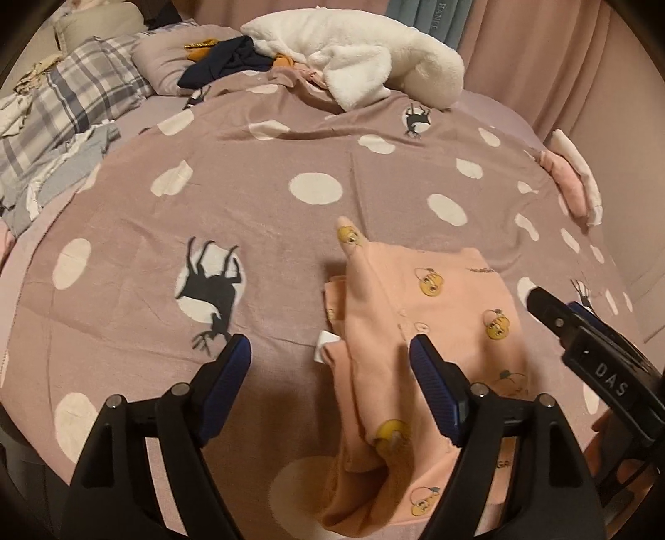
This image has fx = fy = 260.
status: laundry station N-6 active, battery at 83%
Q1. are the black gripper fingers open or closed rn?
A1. open

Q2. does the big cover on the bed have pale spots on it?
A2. yes, it does

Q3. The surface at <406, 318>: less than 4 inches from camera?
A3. No.

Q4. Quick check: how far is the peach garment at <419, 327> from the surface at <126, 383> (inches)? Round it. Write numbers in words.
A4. Nine inches.

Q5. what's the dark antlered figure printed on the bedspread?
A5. a deer

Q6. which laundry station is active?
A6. N-6

